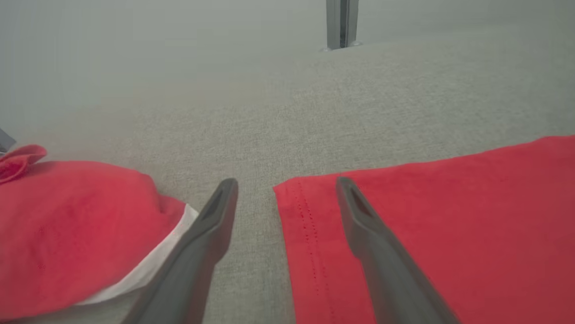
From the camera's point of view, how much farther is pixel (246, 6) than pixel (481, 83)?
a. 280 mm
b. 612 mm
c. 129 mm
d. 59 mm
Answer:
a. 280 mm
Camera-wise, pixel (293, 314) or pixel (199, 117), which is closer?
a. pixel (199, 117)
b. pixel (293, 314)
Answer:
b. pixel (293, 314)
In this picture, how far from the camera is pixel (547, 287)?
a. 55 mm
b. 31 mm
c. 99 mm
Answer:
c. 99 mm
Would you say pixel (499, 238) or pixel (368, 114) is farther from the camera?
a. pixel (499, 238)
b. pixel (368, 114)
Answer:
b. pixel (368, 114)
